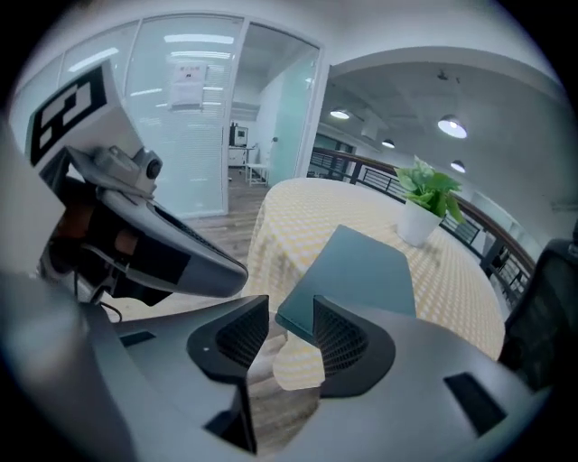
At what distance from the camera does the spot at pixel (319, 263) appear? Answer: 173 mm
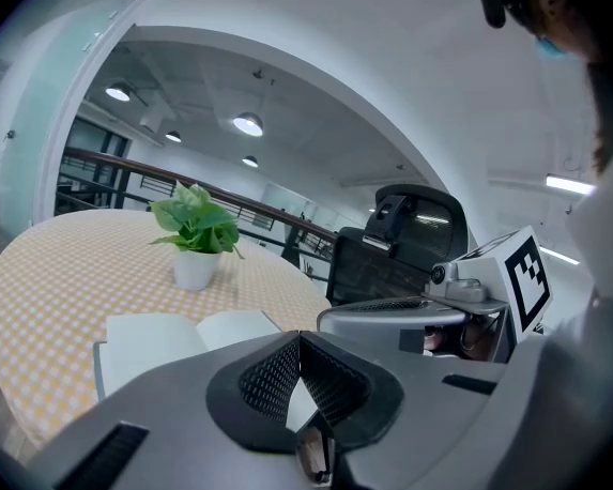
At what distance from the camera does the spot at pixel (170, 330) appear? Answer: 173 mm
